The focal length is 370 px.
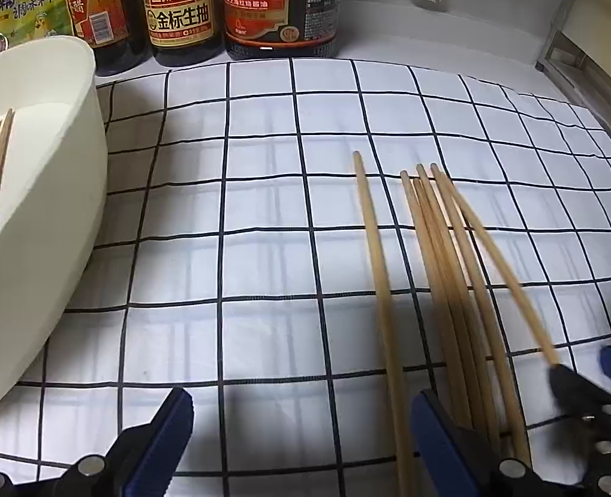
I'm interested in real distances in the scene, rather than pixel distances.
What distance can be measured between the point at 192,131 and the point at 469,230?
7.42 inches

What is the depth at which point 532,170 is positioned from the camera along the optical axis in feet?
0.773

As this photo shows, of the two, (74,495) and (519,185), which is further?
(519,185)

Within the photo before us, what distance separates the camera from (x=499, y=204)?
217 mm

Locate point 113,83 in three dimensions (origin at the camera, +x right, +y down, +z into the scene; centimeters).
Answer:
(-15.2, -13.9, 24.8)

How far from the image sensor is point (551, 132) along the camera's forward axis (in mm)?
260

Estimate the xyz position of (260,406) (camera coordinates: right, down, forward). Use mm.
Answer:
(-19, 65, 142)

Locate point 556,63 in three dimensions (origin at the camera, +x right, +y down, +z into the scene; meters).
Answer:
(0.320, -0.253, 0.349)

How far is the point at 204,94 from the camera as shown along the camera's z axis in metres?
0.246

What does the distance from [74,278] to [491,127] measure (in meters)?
0.294

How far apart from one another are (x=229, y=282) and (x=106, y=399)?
0.266 feet

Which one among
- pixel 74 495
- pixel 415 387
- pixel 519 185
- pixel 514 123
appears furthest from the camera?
pixel 514 123

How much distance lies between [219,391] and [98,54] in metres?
0.314

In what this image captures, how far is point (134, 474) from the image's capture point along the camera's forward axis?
2.59 inches

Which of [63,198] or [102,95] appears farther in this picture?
[102,95]

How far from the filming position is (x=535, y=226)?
209 mm

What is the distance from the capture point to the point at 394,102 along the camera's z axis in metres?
0.249

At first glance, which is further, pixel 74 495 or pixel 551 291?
pixel 551 291

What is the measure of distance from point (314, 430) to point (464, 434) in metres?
0.073

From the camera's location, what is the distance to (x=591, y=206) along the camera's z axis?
0.222 m

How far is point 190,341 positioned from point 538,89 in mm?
437

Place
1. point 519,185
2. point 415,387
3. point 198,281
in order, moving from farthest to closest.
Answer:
point 519,185 > point 198,281 > point 415,387

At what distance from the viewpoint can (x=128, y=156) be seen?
22.1cm
